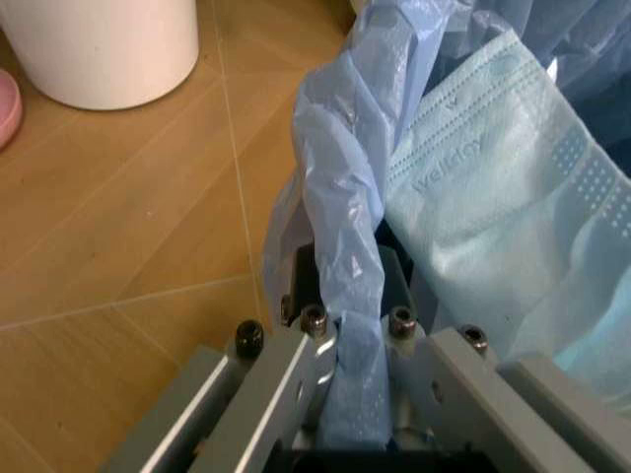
- Is it the case that the spot at (40, 392) lies farther from the camera than the spot at (41, 240)? Yes or no?
- no
- Find the depth of the spot at (43, 310). I need it in m.
- 0.434 metres
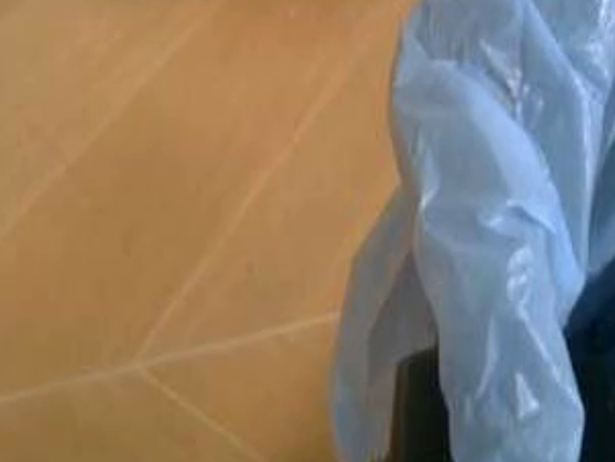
- Find the depth of the spot at (121, 256). I need it in m.
- 0.551 metres
